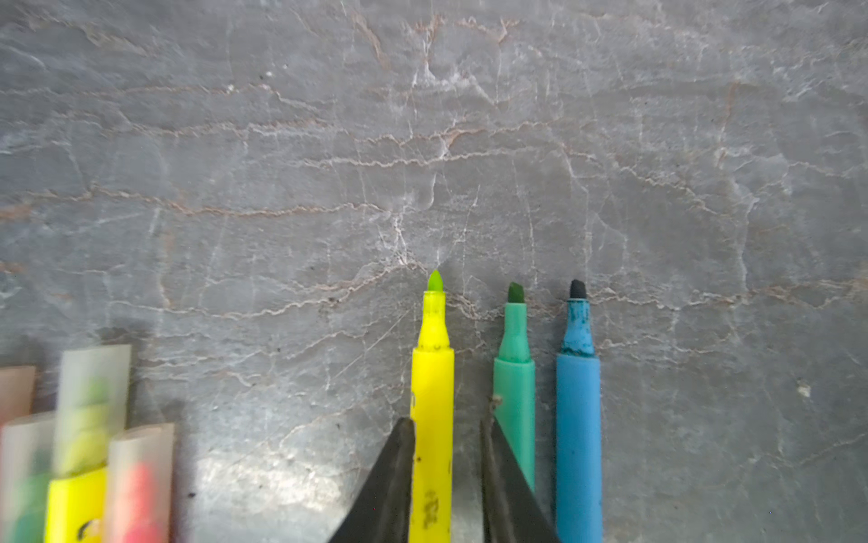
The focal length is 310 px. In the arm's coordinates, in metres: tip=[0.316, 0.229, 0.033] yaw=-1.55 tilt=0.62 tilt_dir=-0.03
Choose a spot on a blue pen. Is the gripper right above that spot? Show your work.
Blue pen: pixel (580, 444)
Going straight down, the gripper lands at: (441, 428)
Gap right in the image ~ 0.048 m
Gap up in the image ~ -0.007 m
Image right, in the arm's axes = (cos(yaw), sin(yaw)) = (cos(-1.55), sin(-1.55)) = (0.021, -1.000)
Image up, in the arm's axes = (-sin(yaw), cos(yaw)) = (1.000, 0.021)
Move = gap right * image right + gap up * image up = 0.048 * (0.021, -1.000) + (-0.007) * (1.000, 0.021) = (-0.006, -0.048) m
Goal = tip + move = (0.316, 0.229) + (-0.006, -0.048) = (0.310, 0.181) m
Length of the move = sqrt((-0.006)**2 + (-0.048)**2) = 0.048 m
Lined up (within 0.02 m)? 0.048 >= 0.02, so no
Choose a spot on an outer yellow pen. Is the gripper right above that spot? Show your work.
Outer yellow pen: pixel (432, 385)
Going straight down, the gripper lands at: (441, 428)
Gap right in the image ~ -0.003 m
Gap up in the image ~ 0.012 m
Image right, in the arm's axes = (cos(yaw), sin(yaw)) = (cos(-1.55), sin(-1.55)) = (0.021, -1.000)
Image up, in the arm's axes = (-sin(yaw), cos(yaw)) = (1.000, 0.021)
Move = gap right * image right + gap up * image up = -0.003 * (0.021, -1.000) + 0.012 * (1.000, 0.021) = (0.012, 0.003) m
Goal = tip + move = (0.316, 0.229) + (0.012, 0.003) = (0.328, 0.232) m
Length of the move = sqrt(0.012**2 + 0.003**2) = 0.012 m
Lined up (within 0.02 m)? 0.012 < 0.02, so yes
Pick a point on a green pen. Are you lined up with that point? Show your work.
Green pen: pixel (513, 364)
Going straight down, the gripper lands at: (441, 428)
Gap right in the image ~ 0.025 m
Gap up in the image ~ 0.017 m
Image right, in the arm's axes = (cos(yaw), sin(yaw)) = (cos(-1.55), sin(-1.55)) = (0.021, -1.000)
Image up, in the arm's axes = (-sin(yaw), cos(yaw)) = (1.000, 0.021)
Move = gap right * image right + gap up * image up = 0.025 * (0.021, -1.000) + 0.017 * (1.000, 0.021) = (0.018, -0.025) m
Goal = tip + move = (0.316, 0.229) + (0.018, -0.025) = (0.334, 0.204) m
Length of the move = sqrt(0.018**2 + (-0.025)**2) = 0.031 m
Lined up (within 0.02 m)? 0.031 >= 0.02, so no
